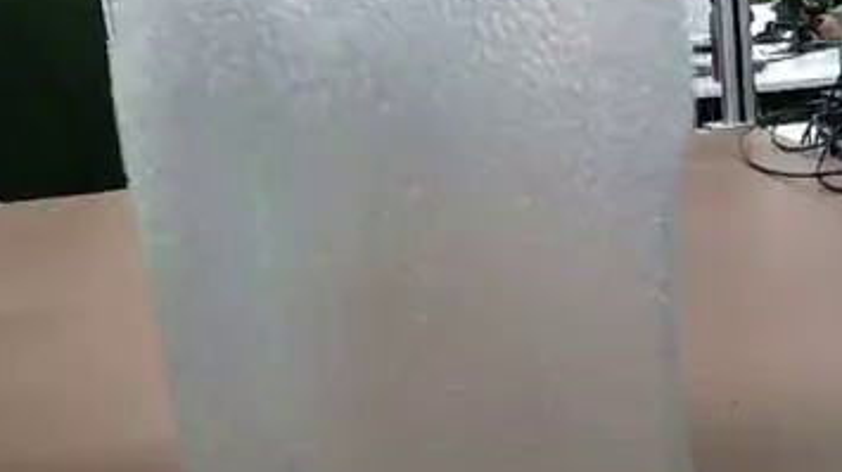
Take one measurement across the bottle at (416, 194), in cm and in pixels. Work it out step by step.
Real size ≈ 7.5 cm
Edge pixels: (136, 206), (678, 183)
Size in the image = √((678 - 136)² + (206 - 183)²) = 542 px
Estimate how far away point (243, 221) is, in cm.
11.5
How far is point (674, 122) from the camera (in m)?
0.129
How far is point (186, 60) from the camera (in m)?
0.112
